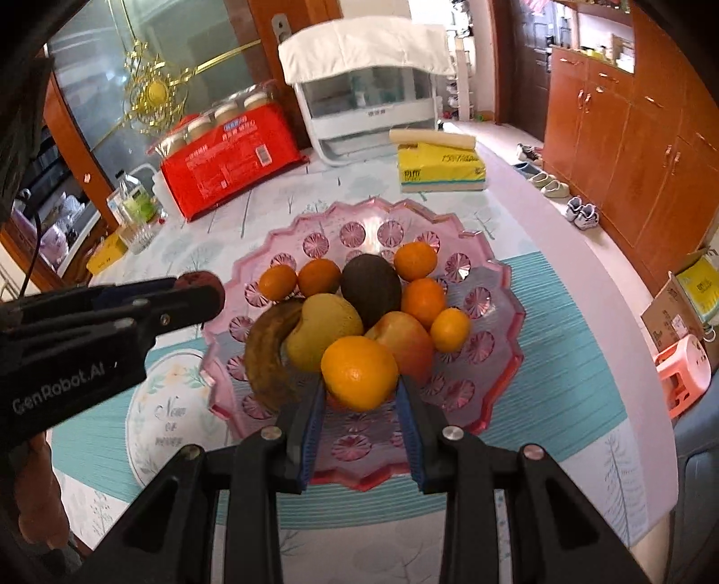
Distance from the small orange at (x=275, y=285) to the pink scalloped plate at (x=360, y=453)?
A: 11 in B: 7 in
B: 7 in

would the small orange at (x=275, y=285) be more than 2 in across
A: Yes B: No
B: No

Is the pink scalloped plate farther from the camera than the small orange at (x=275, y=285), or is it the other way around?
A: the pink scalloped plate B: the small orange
B: the small orange

